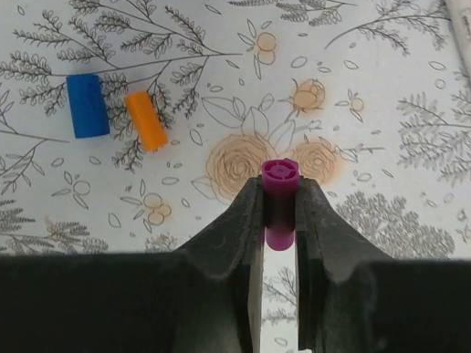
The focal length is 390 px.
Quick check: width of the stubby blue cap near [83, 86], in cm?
About 1.6 cm.

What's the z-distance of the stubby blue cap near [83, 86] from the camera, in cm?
About 19.0 cm.

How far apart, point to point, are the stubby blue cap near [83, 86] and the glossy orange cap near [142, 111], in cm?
About 3.0 cm.

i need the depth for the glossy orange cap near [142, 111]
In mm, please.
About 200 mm.

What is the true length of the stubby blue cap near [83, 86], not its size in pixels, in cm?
About 3.0 cm.

